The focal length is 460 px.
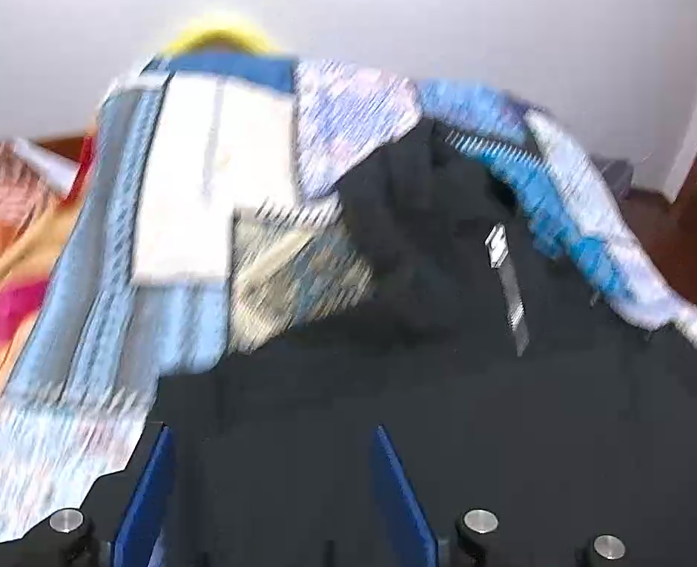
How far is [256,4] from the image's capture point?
1082 millimetres

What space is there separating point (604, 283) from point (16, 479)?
1.970 ft

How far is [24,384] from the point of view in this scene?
27.2cm

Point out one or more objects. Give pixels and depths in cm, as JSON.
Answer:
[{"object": "zipper", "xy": [508, 286], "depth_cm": 34.4}, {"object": "black hoodie", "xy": [460, 434], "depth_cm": 26.4}, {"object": "bed", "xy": [96, 360], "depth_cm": 30.7}]

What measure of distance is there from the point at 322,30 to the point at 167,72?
2.743ft

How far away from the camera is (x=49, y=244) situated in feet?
1.384

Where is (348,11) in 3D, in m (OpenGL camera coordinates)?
(0.028, 0.782, -1.148)

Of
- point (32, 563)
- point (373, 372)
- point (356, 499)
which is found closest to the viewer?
point (32, 563)

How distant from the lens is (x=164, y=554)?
20.1 centimetres

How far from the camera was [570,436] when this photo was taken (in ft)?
0.922

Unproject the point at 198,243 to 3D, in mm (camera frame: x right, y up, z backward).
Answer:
(-134, 37, -394)

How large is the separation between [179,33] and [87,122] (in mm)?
407

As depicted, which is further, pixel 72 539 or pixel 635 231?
pixel 635 231

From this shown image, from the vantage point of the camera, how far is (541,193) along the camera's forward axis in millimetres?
588

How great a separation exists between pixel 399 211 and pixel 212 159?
7.92 inches

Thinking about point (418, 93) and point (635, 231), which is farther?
point (635, 231)

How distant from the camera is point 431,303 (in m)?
0.330

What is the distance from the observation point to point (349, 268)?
1.312 ft
